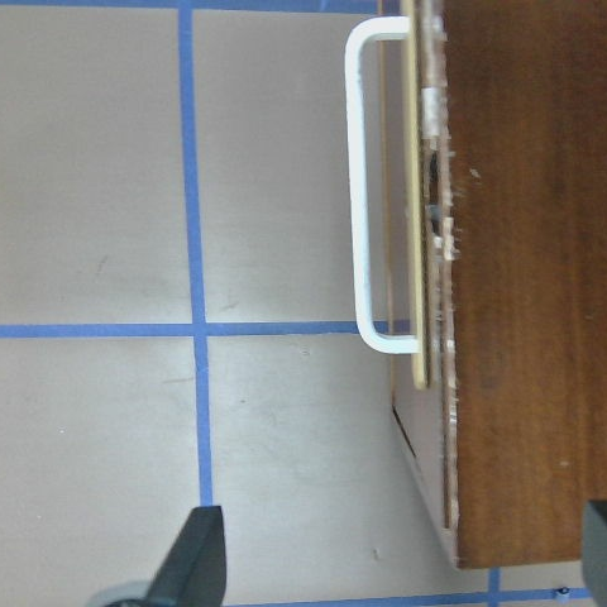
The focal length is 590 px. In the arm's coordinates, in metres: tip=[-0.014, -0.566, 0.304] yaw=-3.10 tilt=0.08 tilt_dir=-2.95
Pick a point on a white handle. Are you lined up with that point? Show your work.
White handle: pixel (382, 28)
Spot straight below the gripper: (340, 339)
Offset right in the picture: about 0.015 m
Offset up in the picture: about 0.180 m
Picture right, in the arm's axes = (cos(yaw), sin(yaw)) = (cos(-3.10), sin(-3.10)) = (-0.999, -0.042)
Picture up, in the arm's axes = (-sin(yaw), cos(yaw)) = (0.042, -0.999)
Move = offset right * picture right + offset up * picture up = 0.015 * (-0.999, -0.042) + 0.180 * (0.042, -0.999) = (-0.007, -0.180) m
Goal = tip + move = (-0.014, -0.566) + (-0.007, -0.180) = (-0.021, -0.746) m
Length of the move = sqrt((-0.007)^2 + (-0.180)^2) = 0.180 m
Lined up (within 0.02 m)? 0.180 >= 0.02, so no
